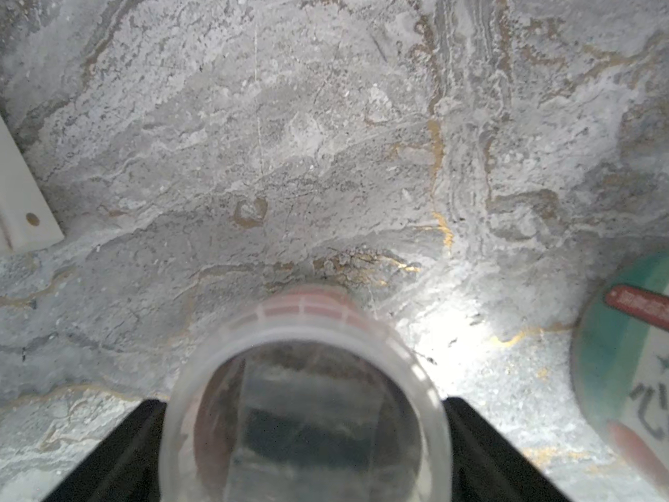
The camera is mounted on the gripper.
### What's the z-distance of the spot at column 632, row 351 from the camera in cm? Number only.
12.4

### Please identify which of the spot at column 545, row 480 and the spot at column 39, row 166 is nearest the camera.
spot at column 545, row 480

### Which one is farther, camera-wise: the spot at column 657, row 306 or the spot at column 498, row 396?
spot at column 498, row 396

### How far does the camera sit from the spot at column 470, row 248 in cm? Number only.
14.2

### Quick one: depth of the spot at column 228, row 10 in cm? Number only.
12.7

